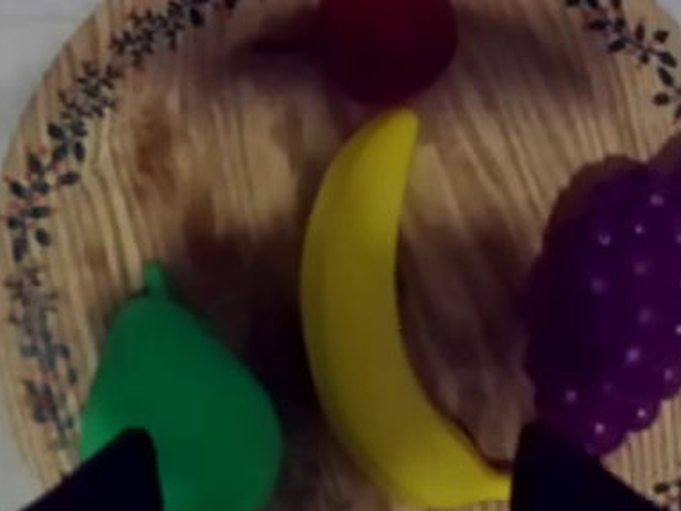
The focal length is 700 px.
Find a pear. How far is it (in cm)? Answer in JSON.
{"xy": [176, 415], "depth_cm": 19.5}
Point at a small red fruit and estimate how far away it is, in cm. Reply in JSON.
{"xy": [385, 34], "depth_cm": 20.3}
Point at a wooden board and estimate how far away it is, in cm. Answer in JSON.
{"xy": [84, 181], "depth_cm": 22.5}
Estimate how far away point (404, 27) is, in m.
0.201
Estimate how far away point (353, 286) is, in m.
0.211
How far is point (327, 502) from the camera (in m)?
0.254
